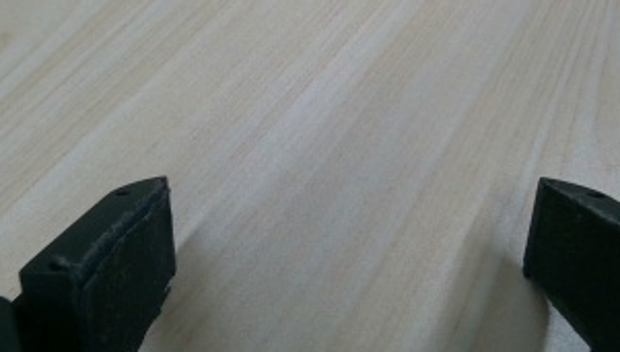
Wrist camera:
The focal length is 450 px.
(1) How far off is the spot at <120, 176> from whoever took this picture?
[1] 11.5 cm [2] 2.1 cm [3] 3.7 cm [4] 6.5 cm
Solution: [1]
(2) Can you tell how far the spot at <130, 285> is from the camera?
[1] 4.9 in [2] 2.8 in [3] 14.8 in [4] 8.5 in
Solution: [2]
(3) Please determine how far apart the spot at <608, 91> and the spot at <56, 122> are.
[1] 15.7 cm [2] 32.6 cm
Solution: [1]
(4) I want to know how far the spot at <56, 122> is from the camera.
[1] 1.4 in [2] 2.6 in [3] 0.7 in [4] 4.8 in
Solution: [4]
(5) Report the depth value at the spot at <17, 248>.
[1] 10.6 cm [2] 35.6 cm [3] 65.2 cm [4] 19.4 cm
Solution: [1]
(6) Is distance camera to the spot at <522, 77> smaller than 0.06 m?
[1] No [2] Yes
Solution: [1]
